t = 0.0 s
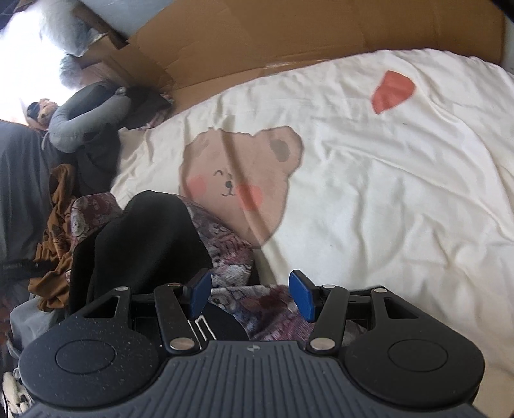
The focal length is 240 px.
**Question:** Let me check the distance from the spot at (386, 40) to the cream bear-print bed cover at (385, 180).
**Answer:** roughly 22.5 cm

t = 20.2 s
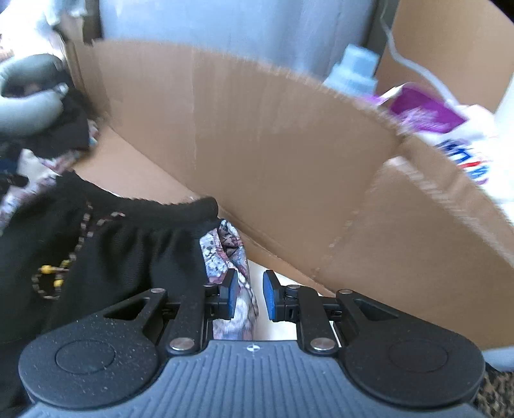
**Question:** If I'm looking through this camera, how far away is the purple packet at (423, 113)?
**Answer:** roughly 14.4 cm

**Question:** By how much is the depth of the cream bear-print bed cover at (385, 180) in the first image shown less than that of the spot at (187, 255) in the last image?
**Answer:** 3.6 cm

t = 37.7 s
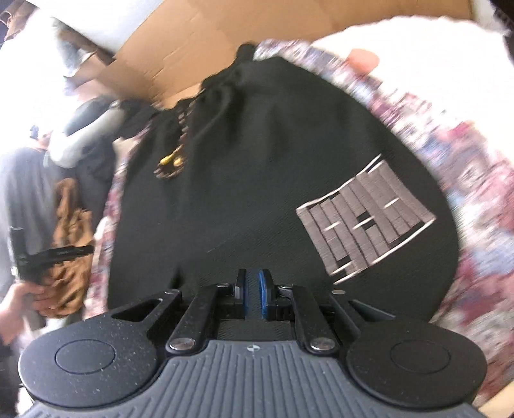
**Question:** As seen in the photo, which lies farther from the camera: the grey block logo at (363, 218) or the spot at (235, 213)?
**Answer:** the spot at (235, 213)

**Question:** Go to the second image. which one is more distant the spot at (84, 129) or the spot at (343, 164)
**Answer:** the spot at (84, 129)

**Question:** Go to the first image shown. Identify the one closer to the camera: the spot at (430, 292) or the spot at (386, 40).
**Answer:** the spot at (430, 292)

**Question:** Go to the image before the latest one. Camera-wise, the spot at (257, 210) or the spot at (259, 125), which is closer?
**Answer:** the spot at (259, 125)

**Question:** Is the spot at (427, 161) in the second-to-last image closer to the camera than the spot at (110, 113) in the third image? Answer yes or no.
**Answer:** yes

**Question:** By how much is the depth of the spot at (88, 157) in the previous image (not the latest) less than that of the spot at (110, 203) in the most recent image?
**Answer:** 11.1 cm

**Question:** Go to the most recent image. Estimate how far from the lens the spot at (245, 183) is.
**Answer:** roughly 28.1 cm

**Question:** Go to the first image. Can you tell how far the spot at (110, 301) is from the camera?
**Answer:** roughly 7.5 cm

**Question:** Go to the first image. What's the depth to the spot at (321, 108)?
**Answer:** roughly 26.0 cm

